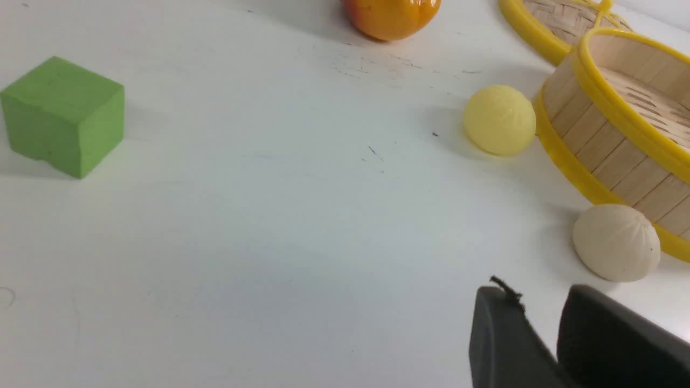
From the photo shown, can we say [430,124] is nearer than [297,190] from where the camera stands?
No

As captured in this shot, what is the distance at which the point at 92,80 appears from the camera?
0.227 metres

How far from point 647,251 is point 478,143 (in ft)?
0.417

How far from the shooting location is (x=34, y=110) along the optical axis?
0.205 meters

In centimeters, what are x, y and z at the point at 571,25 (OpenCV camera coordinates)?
(24.5, -19.2, 53.7)

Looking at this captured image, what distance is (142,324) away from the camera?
0.194 metres

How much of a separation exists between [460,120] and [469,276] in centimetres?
14.9

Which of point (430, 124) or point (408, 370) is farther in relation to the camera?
point (430, 124)

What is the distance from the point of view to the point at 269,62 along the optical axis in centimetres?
33.9

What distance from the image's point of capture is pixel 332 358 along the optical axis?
211 millimetres

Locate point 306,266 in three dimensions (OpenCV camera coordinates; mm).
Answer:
(-20, 32, 238)

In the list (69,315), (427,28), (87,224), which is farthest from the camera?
(427,28)

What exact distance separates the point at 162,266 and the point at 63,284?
3.7cm

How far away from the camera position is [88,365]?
0.582 ft

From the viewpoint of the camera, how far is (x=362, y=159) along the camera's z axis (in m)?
0.305

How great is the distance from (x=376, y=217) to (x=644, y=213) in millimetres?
207

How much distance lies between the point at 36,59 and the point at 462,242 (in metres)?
0.260

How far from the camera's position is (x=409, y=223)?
282 mm

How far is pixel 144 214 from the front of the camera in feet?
0.743

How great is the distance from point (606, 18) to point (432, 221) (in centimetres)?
43.2

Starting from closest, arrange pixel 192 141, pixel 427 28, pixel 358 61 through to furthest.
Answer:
1. pixel 192 141
2. pixel 358 61
3. pixel 427 28

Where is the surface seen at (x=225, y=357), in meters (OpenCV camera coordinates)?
(-0.049, 0.063, 0.196)

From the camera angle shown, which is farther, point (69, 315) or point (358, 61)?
point (358, 61)
